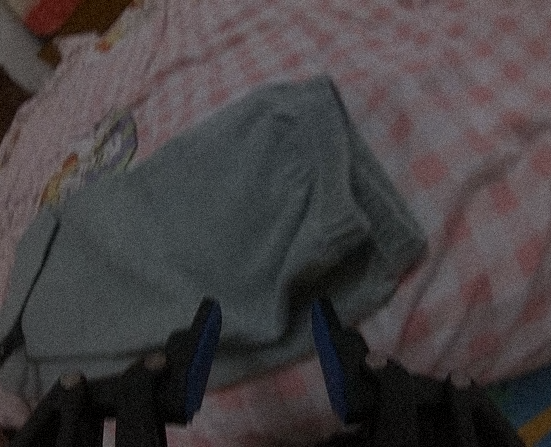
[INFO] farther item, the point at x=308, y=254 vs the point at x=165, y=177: the point at x=165, y=177
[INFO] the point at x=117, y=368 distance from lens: 6.7 inches
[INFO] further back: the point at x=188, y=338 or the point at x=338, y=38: the point at x=338, y=38
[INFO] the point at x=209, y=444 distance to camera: 5.7 inches
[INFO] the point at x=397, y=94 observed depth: 6.2 inches
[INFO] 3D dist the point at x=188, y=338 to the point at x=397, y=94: 6.8 inches
